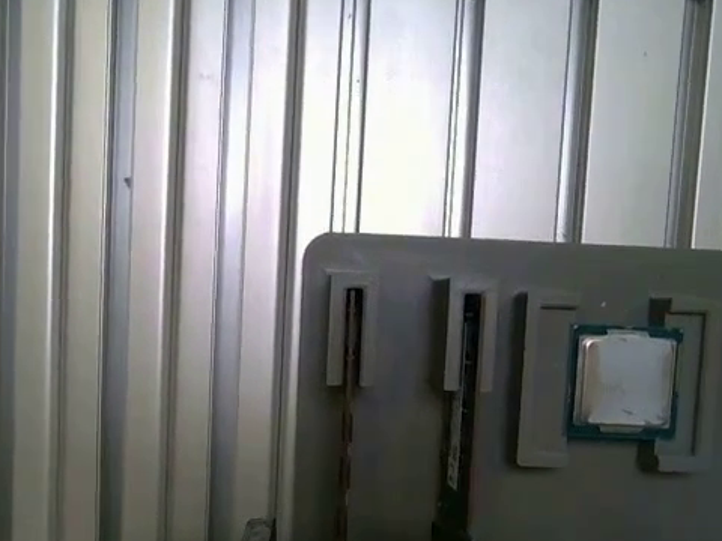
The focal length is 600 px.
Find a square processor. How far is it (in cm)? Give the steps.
Pixel: (623, 365)
Opposite edges: (620, 438), (627, 327)
Size in pixels = sqrt((627 - 620)^2 + (438 - 327)^2) = 111 px
Real size ≈ 3.7 cm
Depth = focal length * real size / size in pixels = 600 * 3.7 / 111 = 20.0 cm
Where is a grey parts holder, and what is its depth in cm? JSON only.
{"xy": [667, 519], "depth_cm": 20.6}
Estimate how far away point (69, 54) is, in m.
0.20
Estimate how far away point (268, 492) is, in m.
0.21
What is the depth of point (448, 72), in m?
0.20
